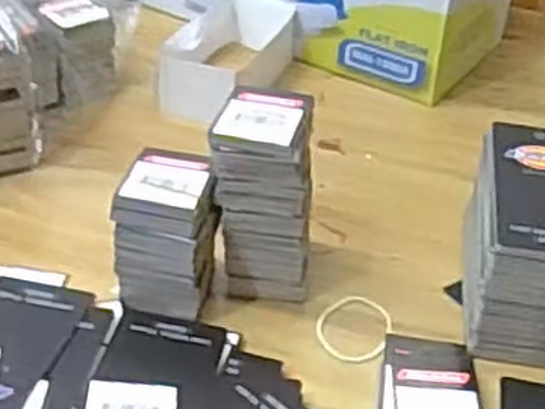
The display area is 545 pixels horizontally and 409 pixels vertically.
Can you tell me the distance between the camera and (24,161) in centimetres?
53.3

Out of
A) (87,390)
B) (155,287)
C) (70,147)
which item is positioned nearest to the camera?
(87,390)

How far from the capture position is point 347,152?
1.881 feet

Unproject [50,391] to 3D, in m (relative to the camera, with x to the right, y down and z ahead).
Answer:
(-0.088, 0.074, 0.362)

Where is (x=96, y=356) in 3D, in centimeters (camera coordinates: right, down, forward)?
(-7.4, 6.4, 38.5)

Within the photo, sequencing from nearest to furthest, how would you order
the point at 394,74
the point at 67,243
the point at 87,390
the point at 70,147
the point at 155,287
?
the point at 87,390
the point at 155,287
the point at 67,243
the point at 70,147
the point at 394,74

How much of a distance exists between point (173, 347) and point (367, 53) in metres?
0.300

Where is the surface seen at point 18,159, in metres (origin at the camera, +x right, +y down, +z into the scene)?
(-0.147, -0.026, 0.531)

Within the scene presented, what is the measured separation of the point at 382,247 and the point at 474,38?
0.715 feet

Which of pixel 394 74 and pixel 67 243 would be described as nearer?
pixel 67 243

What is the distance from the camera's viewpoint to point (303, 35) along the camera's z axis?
64.7cm

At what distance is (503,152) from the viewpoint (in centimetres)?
46.4

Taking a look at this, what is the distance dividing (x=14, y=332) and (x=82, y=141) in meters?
0.190

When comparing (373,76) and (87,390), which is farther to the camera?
(373,76)

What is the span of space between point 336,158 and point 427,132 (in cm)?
7.6

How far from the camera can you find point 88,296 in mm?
423

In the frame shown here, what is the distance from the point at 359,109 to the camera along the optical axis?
2.030 feet

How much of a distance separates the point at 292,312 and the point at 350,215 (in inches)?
3.50

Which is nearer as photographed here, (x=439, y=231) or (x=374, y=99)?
(x=439, y=231)

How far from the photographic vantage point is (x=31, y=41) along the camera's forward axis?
56.6 centimetres

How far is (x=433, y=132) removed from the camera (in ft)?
1.973

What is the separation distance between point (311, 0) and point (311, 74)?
5.2 cm

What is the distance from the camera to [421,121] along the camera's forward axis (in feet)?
2.012
